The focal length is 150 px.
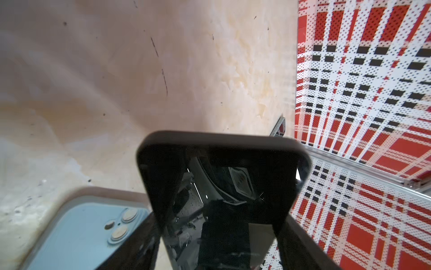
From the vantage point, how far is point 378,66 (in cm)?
38.5

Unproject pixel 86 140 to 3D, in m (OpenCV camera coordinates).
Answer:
(-0.097, 0.004, 0.111)

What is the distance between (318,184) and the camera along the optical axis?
0.725m

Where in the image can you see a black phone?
(221, 175)

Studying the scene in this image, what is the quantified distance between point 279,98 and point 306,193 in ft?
1.796

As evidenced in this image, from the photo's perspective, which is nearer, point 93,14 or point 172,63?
point 93,14

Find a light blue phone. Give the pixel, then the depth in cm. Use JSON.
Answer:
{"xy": [77, 233], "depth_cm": 12.1}

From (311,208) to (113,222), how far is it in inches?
31.21

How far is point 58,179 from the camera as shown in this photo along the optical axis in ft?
0.347

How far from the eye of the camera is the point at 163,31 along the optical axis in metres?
0.130

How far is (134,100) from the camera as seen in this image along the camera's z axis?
0.421 ft

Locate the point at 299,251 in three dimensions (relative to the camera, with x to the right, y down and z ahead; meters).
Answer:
(0.036, 0.050, 0.069)

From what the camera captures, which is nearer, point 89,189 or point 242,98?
point 89,189

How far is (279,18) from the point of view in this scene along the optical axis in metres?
0.280

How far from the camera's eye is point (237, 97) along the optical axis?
0.248 m

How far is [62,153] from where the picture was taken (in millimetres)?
103

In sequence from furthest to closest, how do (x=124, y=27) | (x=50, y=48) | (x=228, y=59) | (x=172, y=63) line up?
(x=228, y=59), (x=172, y=63), (x=124, y=27), (x=50, y=48)

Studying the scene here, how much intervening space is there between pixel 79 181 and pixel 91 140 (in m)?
0.032

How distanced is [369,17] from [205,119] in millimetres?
424
